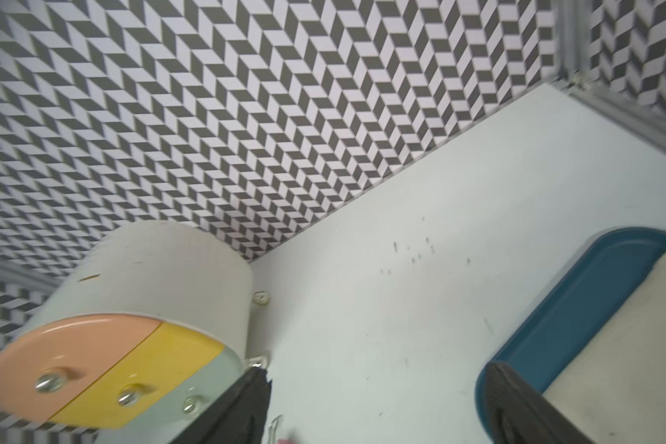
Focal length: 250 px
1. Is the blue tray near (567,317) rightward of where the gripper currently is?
Yes
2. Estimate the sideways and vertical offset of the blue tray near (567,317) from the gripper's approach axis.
7.0 in right, then 2.9 in down
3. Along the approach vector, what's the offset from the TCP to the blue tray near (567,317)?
Approximately 4.0 in
